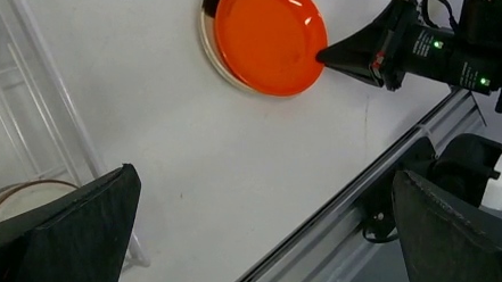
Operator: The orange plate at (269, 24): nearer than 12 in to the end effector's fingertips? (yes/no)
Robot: No
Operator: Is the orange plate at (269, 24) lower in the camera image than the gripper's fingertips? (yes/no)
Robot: No
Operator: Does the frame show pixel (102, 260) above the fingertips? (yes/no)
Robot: No
